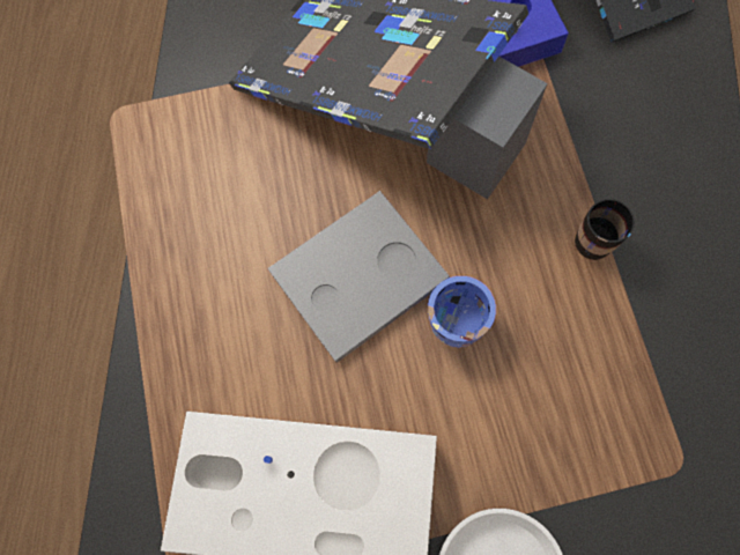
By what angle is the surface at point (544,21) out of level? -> 0°.
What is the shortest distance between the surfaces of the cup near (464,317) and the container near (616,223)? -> 9.8 centimetres.
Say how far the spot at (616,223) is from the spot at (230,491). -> 39.1 centimetres.
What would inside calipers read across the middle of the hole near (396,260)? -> 3.4 centimetres.
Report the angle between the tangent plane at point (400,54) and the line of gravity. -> 63°.
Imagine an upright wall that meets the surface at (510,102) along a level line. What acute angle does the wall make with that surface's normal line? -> 0°.
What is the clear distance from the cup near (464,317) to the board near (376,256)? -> 0.8 centimetres.
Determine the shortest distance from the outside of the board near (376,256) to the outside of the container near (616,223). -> 11.9 centimetres.
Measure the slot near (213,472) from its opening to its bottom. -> 2.5 centimetres.
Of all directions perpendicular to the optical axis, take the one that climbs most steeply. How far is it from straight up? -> 73°.
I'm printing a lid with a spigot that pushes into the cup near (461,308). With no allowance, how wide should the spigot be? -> 4.6 centimetres.
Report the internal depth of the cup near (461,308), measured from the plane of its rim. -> 3.5 centimetres.
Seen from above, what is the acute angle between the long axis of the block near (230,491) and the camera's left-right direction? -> 6°.
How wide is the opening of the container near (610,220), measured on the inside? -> 3.6 centimetres.
